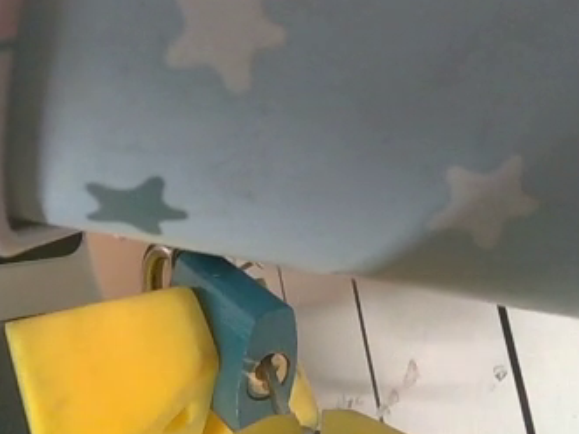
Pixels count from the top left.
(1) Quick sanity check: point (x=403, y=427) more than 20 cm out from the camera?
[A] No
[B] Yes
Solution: B
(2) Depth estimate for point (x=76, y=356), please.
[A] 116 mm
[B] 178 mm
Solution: A
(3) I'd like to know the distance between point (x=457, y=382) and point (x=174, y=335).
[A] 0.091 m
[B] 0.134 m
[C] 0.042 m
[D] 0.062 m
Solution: B
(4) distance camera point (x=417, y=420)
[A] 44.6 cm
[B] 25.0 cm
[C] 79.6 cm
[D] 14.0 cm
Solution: B
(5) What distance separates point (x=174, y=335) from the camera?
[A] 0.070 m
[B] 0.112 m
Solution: B
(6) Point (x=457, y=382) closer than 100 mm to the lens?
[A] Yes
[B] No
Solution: B
